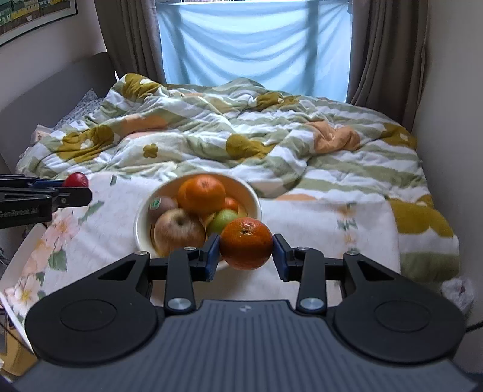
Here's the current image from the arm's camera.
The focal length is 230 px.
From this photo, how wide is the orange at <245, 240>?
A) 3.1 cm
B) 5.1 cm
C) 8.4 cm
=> A
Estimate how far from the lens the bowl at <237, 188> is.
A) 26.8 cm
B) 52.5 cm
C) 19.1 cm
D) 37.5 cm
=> D
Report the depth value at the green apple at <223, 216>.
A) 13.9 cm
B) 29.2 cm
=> B
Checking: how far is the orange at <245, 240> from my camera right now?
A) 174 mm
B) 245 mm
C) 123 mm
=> C
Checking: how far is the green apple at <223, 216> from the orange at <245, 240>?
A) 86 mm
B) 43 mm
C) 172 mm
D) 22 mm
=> C
